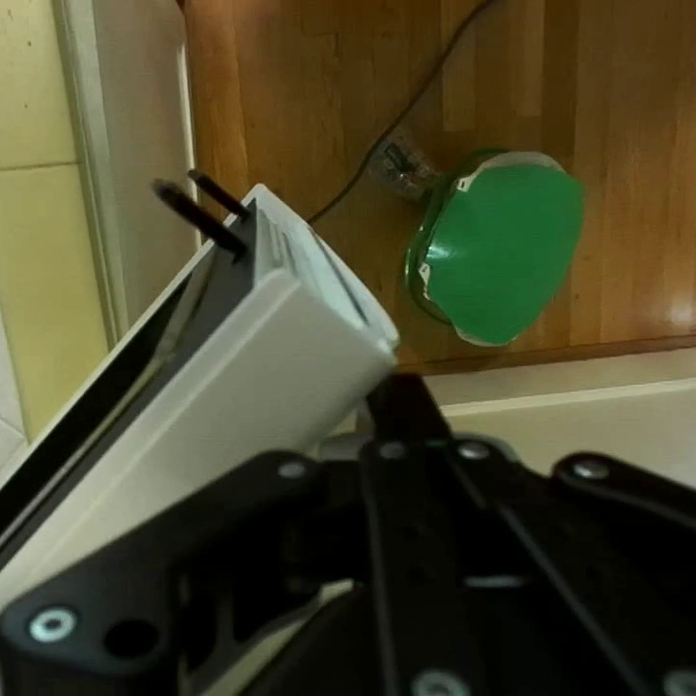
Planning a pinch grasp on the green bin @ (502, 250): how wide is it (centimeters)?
Around 22.3 cm.
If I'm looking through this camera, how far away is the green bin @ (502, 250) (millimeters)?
Around 1049 mm.
